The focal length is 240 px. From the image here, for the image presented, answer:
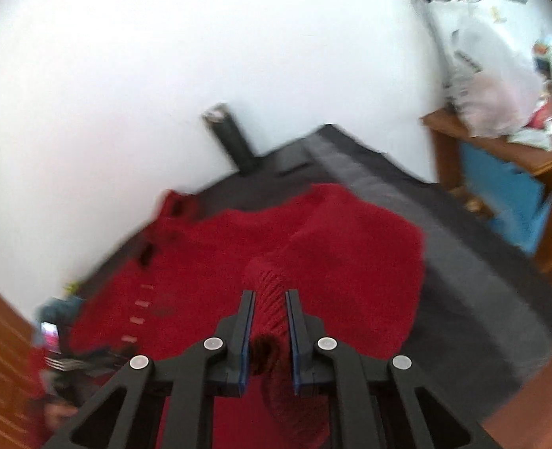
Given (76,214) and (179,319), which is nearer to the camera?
(179,319)

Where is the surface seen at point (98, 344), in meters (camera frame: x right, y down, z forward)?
(-0.367, 0.249, 0.359)

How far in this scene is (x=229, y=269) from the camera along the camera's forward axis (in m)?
0.341

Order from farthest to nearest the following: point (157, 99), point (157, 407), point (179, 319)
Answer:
point (157, 99), point (179, 319), point (157, 407)

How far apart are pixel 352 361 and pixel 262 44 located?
67.0 cm

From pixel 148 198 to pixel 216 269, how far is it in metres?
0.459

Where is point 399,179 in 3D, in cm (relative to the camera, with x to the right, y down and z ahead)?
(18.4, -6.8, 32.6)

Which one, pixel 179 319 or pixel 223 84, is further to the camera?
pixel 223 84

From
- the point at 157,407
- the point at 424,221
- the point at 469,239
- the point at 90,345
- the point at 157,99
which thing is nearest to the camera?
the point at 157,407

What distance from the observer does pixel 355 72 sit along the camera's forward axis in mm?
574

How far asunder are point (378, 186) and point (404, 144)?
53.5cm

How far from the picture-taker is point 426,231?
238mm

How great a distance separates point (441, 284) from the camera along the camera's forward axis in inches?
7.32

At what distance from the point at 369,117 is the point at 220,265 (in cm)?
61.8

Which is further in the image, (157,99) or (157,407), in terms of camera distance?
(157,99)

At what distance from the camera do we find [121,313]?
0.404 m

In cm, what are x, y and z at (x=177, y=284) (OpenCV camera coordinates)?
(-16.8, 10.2, 38.2)

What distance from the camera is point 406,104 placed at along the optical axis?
0.646 meters

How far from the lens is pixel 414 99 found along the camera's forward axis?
0.639 m

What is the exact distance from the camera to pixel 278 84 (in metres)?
0.570

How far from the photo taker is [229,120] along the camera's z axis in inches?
21.81

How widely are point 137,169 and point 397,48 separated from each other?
87.0cm

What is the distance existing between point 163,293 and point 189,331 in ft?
0.419
